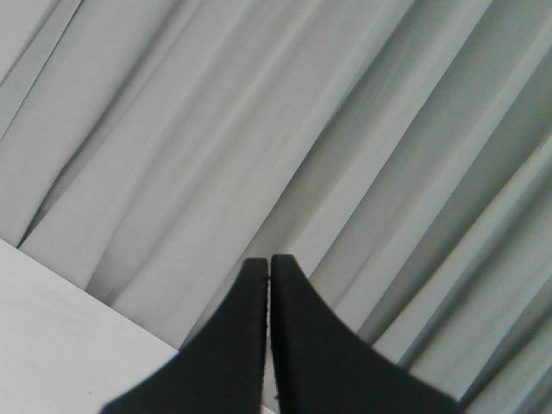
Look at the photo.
<question>If I'm looking through this camera, how far away is the point at 247,229, in cm? Roughly is fine.</question>
<answer>61</answer>
<question>Quick sanity check: the point at 326,210 more than 40 cm out from the camera? Return a boolean.</question>
<answer>True</answer>
<question>Give an estimate of the distance between the point at 163,247 and the point at 476,331. (in cm) Roughly is fine.</question>
<answer>49</answer>
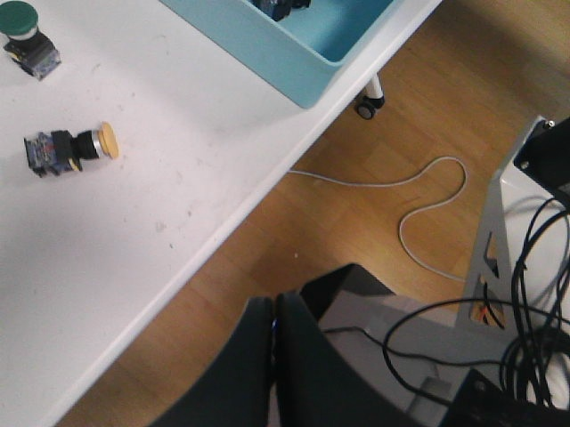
<question>If I'm looking through this camera, how far away is the point at 301,201, in cm? Roughly is fine.</question>
<answer>129</answer>
<question>Quick sanity check: the point at 190,317 more than 300 cm out from the camera? Return a boolean.</question>
<answer>False</answer>
<question>Give an estimate of the distance between the point at 190,317 and the point at 279,321. (in cm) Roughly is fine.</question>
<answer>111</answer>
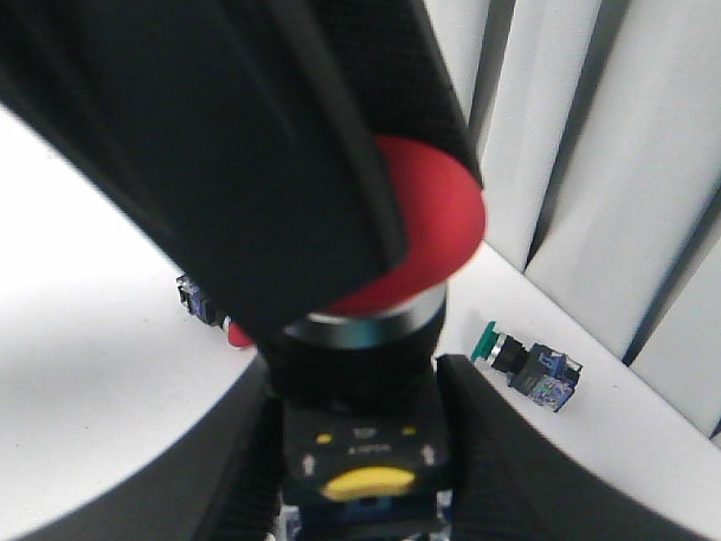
<question>If I'm looking through this camera, how far away is the point at 126,431, in cm? Roughly is fine.</question>
<answer>42</answer>
<question>Quick sanity check: the point at 178,156 more than 3 cm out from the camera? Return a boolean.</question>
<answer>True</answer>
<question>Give an estimate of the distance between the point at 178,156 and the point at 175,308. (in cm) Roughly is fine.</question>
<answer>46</answer>
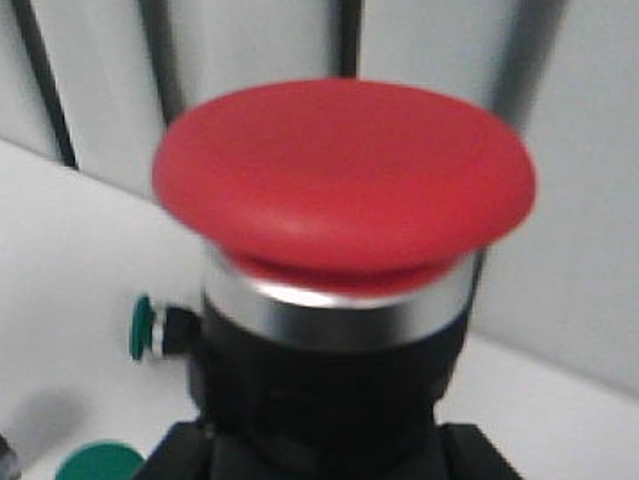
<question>If I'm looking through this camera, how far away is the point at 138,192, in cm? Roughly is fine.</question>
<answer>59</answer>
<question>Quick sanity check: the point at 188,334 more than 60 cm out from the camera? Return a boolean.</question>
<answer>False</answer>
<question>Give an estimate of the distance between the point at 380,151 and the point at 188,334. (in cm) Roughly is fine.</question>
<answer>40</answer>
